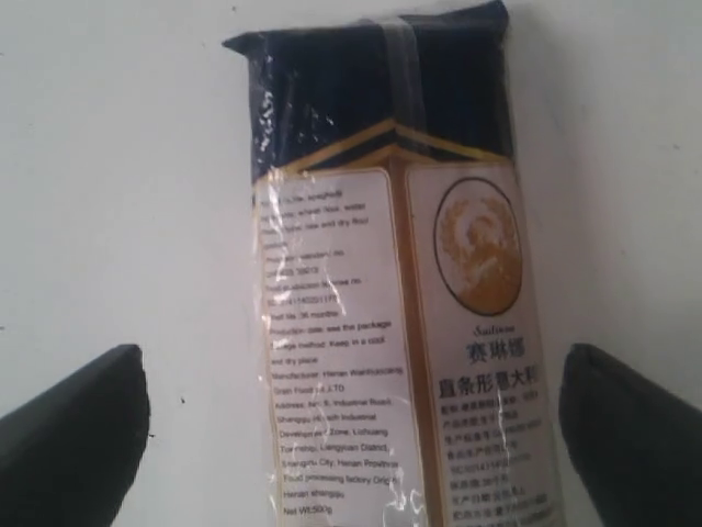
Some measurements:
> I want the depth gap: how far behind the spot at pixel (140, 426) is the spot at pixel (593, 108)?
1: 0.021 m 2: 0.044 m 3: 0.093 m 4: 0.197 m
3
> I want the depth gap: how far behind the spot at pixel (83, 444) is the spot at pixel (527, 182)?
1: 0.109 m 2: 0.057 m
1
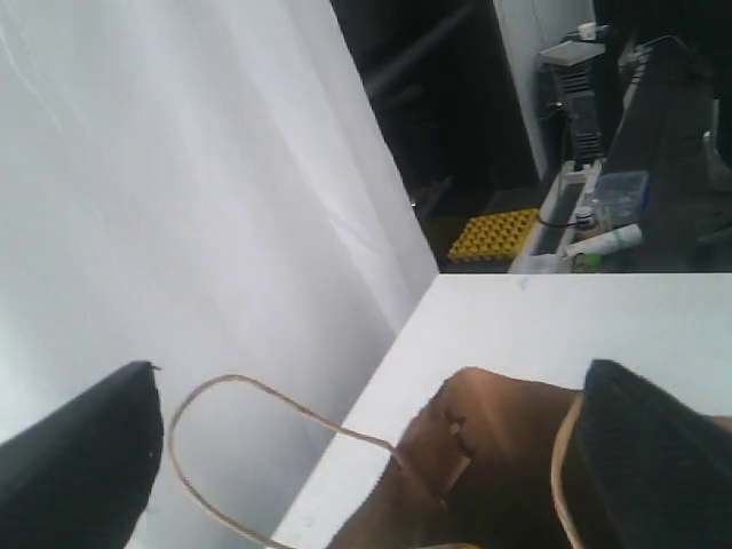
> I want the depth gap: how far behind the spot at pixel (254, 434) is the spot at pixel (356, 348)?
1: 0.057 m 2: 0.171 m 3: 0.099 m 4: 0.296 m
2
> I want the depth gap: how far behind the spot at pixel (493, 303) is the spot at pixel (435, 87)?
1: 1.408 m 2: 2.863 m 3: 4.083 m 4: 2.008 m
4
